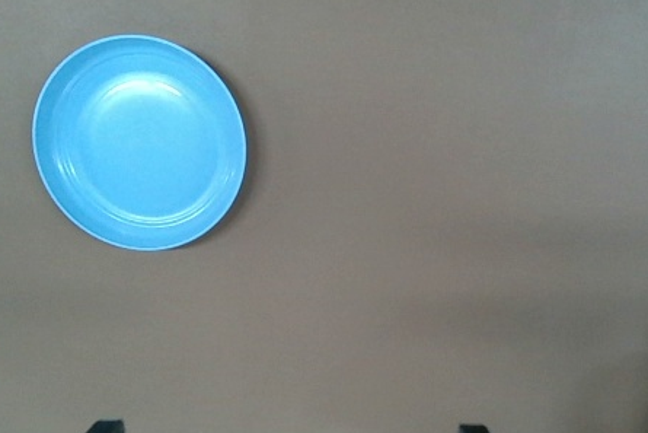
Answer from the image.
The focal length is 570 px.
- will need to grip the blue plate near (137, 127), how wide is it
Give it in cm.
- I'd put it at 19.6 cm.
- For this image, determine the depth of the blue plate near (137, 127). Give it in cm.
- It's roughly 53.2 cm from the lens.
